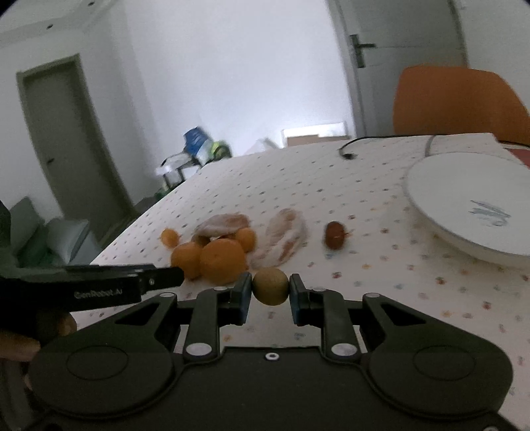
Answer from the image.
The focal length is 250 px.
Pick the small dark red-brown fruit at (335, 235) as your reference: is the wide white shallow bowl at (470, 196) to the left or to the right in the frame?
Right.
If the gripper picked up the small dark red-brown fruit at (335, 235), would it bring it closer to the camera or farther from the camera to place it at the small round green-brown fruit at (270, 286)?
Closer.
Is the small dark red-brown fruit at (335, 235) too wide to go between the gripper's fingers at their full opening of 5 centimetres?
No.
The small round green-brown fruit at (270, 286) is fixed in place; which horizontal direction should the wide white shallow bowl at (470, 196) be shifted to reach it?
Left.
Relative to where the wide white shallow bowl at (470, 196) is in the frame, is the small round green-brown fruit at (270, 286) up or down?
Down.
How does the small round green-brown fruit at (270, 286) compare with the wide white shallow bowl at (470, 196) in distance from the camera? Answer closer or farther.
Closer.
